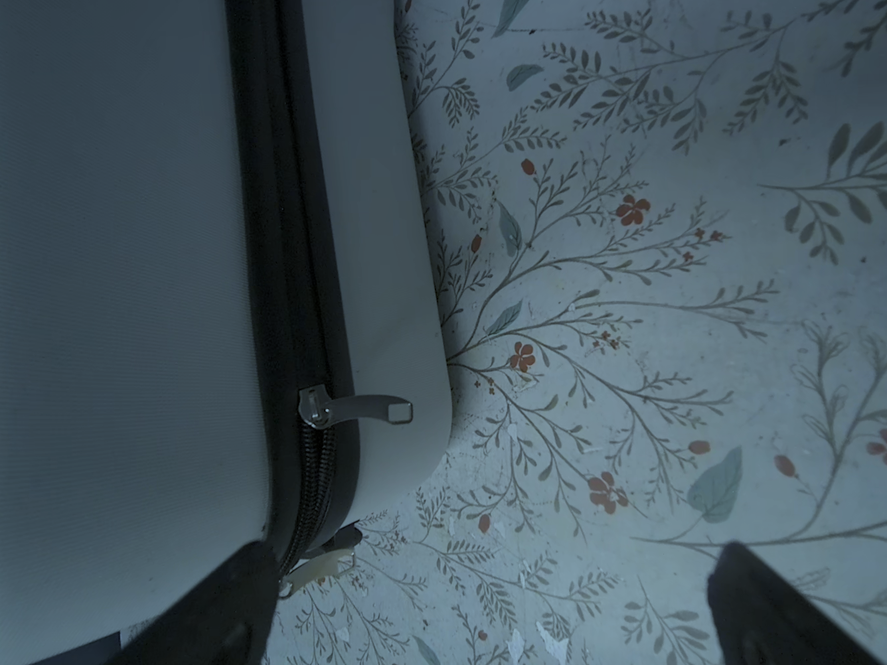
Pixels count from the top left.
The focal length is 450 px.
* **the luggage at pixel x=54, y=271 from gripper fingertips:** 0.139 meters
